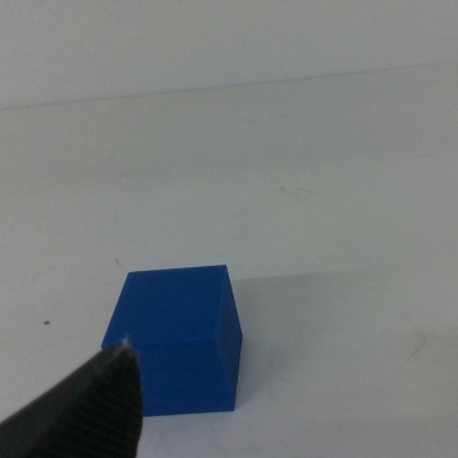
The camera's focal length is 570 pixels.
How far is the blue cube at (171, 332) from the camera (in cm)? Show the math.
Actual size ≈ 6.8 cm
Edge pixels: (167, 270), (177, 412)
Apparent size = √((177 − 167)² + (412 − 270)²) = 142 px
Distance from the camera = focal length × actual size / apparent size = 570 × 6.8 / 142 = 27.3 cm
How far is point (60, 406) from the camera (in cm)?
8.8
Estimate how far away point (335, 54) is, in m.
0.615
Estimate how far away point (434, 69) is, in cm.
61.2
